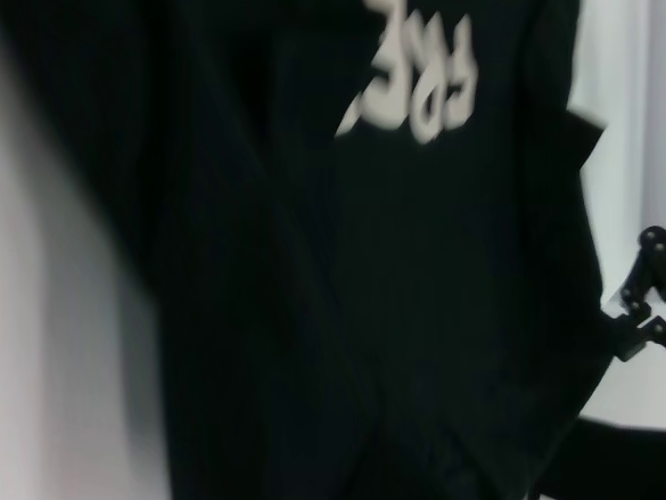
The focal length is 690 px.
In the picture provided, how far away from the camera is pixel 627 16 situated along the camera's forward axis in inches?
26.93

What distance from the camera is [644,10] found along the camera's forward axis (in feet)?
2.532

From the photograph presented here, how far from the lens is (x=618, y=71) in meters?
0.664

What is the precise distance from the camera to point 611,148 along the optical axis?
65.7 cm

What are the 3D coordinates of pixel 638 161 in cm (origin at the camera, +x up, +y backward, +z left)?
(9.9, -78.5, -34.2)

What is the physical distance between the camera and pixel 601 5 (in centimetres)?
58.6

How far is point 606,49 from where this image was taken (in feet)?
1.997

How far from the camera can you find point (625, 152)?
0.717m

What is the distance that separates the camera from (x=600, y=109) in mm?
613

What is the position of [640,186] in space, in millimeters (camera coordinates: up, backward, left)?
(74, -808, -354)

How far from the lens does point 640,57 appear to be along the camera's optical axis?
2.507ft

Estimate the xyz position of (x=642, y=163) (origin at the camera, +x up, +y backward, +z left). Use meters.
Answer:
(0.101, -0.816, -0.360)
